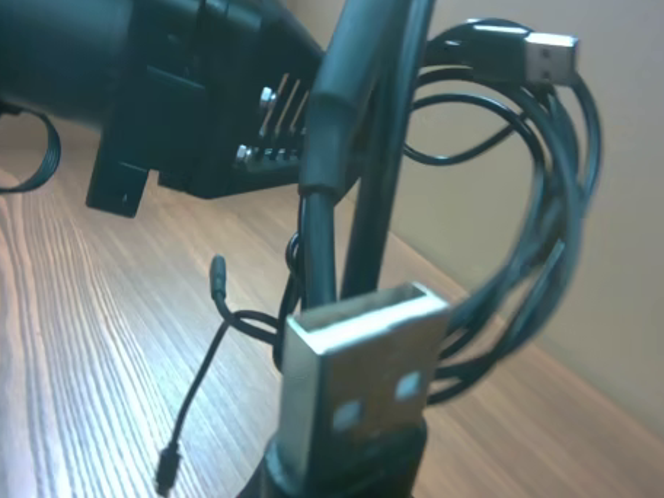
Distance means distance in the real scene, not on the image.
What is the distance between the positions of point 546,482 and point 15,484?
0.499m

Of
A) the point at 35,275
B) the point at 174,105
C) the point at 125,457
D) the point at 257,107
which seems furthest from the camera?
the point at 35,275

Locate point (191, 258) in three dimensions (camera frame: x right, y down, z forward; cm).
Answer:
(-20.2, 1.4, 67.7)

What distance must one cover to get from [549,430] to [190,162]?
1.863 ft

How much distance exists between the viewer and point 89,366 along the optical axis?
0.483m

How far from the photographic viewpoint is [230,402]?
489mm

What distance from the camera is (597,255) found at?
62.2 cm

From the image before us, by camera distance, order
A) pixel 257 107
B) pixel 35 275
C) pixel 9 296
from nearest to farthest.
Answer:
1. pixel 257 107
2. pixel 9 296
3. pixel 35 275

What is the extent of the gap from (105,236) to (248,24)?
63.8cm

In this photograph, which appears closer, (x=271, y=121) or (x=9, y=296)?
(x=271, y=121)

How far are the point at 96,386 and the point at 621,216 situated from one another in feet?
2.090

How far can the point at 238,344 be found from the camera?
22.12 inches

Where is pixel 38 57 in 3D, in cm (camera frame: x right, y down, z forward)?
(-7.4, -4.8, 11.7)

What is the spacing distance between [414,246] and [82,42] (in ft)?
2.545

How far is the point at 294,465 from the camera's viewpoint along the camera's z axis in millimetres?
63

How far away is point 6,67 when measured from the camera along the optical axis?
11.9cm

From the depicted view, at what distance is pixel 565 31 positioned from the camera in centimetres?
60.5

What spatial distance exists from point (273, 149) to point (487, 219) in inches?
24.95

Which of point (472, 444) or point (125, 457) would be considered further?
point (472, 444)

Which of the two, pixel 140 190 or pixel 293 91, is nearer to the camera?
pixel 140 190

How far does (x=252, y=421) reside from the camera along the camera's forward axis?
477mm

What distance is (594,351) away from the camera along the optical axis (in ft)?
2.120

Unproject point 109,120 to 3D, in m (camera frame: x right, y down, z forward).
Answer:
(-0.053, -0.031, 0.111)
